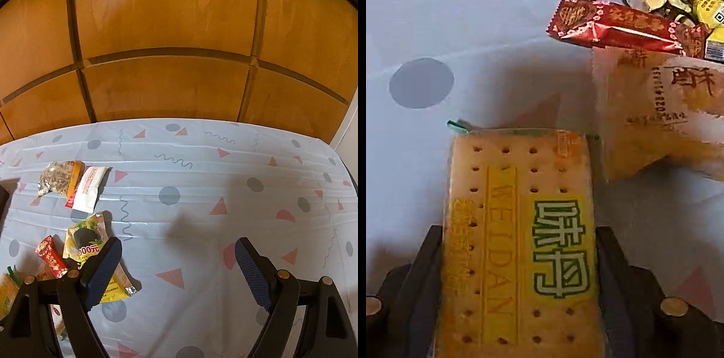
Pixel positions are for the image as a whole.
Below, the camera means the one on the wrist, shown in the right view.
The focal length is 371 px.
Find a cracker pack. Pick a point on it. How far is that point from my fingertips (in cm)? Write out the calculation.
Where the fingertips would meet: pixel (519, 232), depth ≈ 13.1 cm
Cracker pack: pixel (519, 259), depth ≈ 10.3 cm
Forward = object depth − fingertip depth = 10.3 − 13.1 = -2.8 cm
Right of the fingertips ≈ 0.0 cm
Down from the fingertips ≈ 0.1 cm
Straight-line distance = √(forward² + right² + down²) = √((-2.8)² + 0.0² + 0.1²) = 2.8 cm
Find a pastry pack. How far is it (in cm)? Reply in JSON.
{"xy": [697, 125], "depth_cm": 13.4}
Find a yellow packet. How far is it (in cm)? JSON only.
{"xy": [703, 4], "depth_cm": 18.4}
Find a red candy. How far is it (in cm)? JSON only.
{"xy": [619, 28], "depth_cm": 17.4}
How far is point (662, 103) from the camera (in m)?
0.14
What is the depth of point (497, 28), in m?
0.19
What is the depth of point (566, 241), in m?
0.11
